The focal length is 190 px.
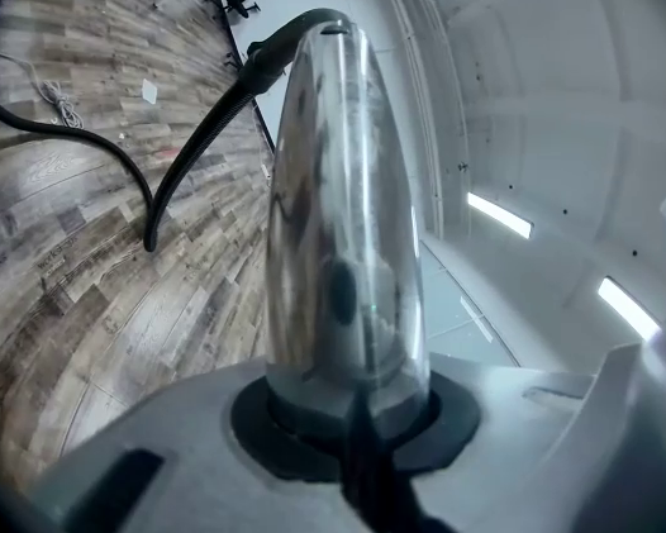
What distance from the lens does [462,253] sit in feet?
10.546

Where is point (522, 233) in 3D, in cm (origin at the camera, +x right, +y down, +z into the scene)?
(216.8, -33.5, 161.5)

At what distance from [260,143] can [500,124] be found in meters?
3.771

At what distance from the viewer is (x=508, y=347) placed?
5.772 feet

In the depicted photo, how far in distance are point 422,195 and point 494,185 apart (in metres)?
1.424

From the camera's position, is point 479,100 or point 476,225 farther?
point 476,225

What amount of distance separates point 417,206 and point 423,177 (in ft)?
2.061

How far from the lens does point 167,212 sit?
850 mm

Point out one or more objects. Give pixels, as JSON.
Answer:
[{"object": "tube", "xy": [345, 206]}, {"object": "hose", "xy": [185, 156]}]

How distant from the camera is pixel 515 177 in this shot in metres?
2.046

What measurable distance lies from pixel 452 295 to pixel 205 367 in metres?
3.098

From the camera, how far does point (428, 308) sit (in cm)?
269.5

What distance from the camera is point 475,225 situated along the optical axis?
3.379m

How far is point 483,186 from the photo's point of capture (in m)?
2.827

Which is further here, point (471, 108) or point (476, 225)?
point (476, 225)

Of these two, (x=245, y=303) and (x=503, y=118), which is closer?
(x=245, y=303)

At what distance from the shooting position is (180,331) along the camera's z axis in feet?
2.571

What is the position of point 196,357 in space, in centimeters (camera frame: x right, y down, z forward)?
(-68.1, 46.6, 82.4)
